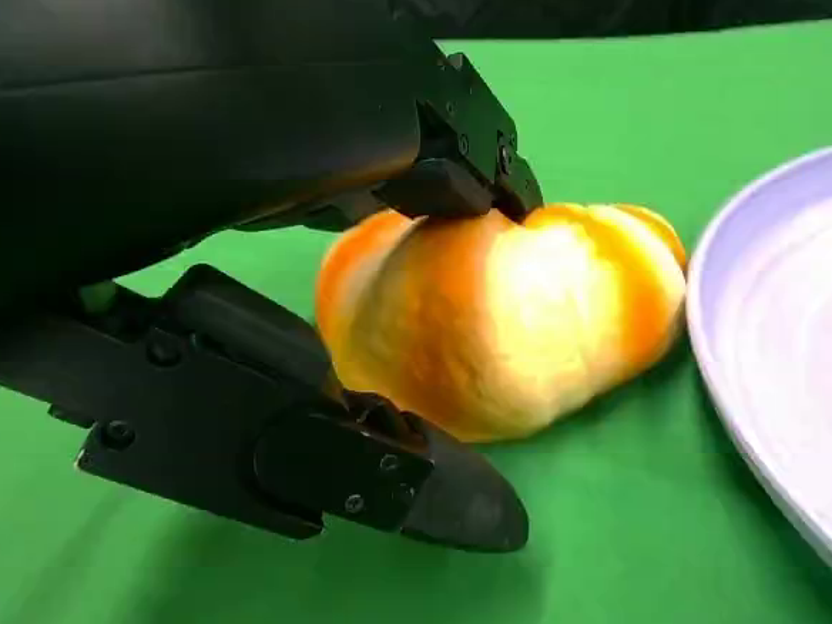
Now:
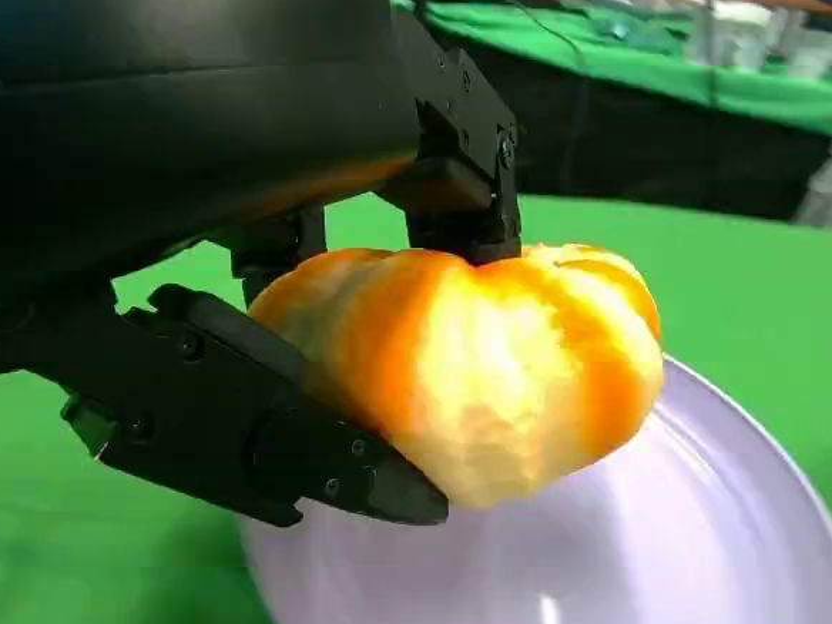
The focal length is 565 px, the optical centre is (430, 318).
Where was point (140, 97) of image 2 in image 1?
on the gripper
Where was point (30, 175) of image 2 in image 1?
on the gripper
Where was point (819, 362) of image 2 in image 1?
out of view
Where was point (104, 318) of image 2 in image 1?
on the gripper
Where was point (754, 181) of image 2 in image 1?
out of view
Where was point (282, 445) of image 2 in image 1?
on the gripper
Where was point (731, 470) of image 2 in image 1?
out of view
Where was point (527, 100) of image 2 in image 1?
out of view
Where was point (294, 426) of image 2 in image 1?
on the gripper
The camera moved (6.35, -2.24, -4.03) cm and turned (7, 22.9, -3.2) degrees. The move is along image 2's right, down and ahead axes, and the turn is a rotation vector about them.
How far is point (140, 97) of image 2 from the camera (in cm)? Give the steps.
Match in image 1: it moves with the camera, so can't triangulate
Estimated depth ≈ 5.7 cm
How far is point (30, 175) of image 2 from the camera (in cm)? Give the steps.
Match in image 1: it moves with the camera, so can't triangulate
Estimated depth ≈ 5.1 cm
